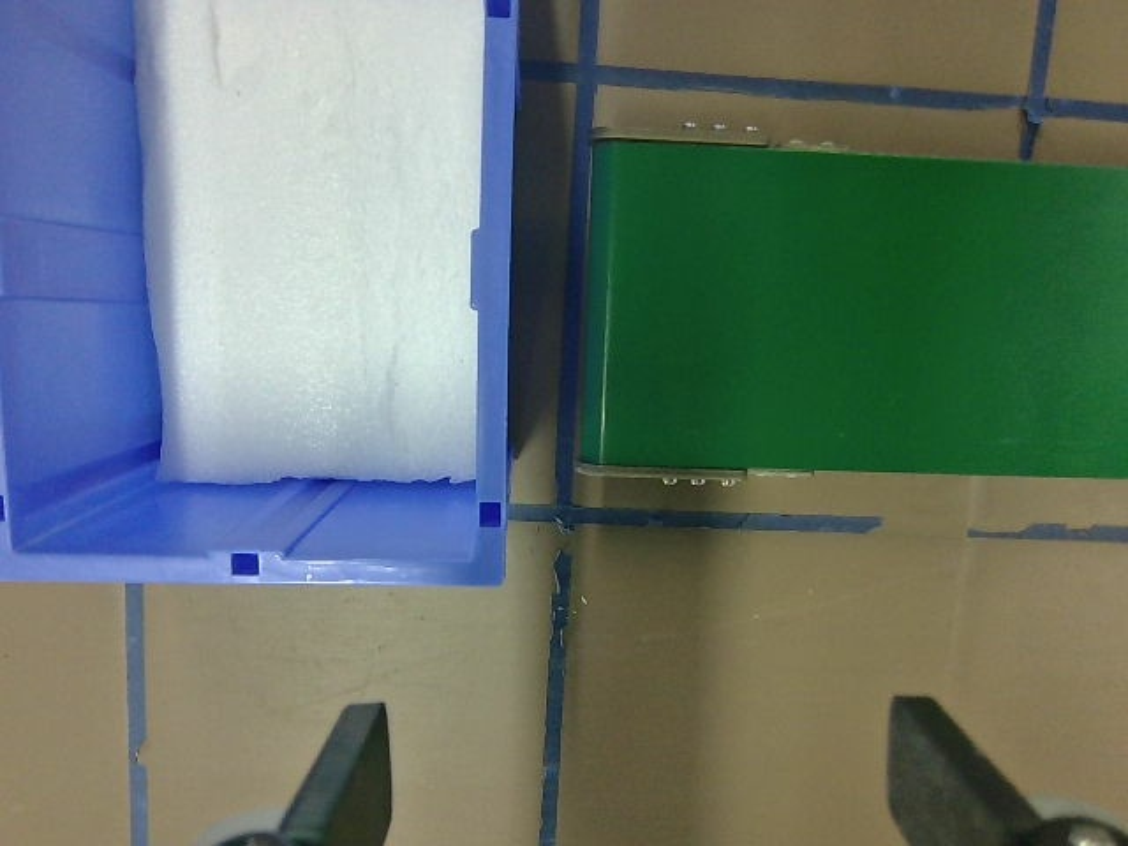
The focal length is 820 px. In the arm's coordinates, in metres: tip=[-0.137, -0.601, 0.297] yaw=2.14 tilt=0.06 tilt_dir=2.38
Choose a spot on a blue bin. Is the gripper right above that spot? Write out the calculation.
Blue bin: pixel (89, 515)
Going straight down, the gripper lands at: (564, 475)
Offset right in the image ≈ -0.214 m
Offset up in the image ≈ 0.002 m
Image right, in the arm's axes = (cos(yaw), sin(yaw)) = (cos(2.14), sin(2.14)) = (-0.539, 0.842)
Image up, in the arm's axes = (-sin(yaw), cos(yaw)) = (-0.842, -0.539)
Move = offset right · image right + offset up · image up = -0.214 · (-0.539, 0.842) + 0.002 · (-0.842, -0.539) = (0.114, -0.181) m
Target = tip + move = (-0.137, -0.601) + (0.114, -0.181) = (-0.023, -0.782) m
Distance to move = √(0.114² + (-0.181)²) = 0.214 m
Lined up (within 0.02 m)? 0.214 ≥ 0.02, so no
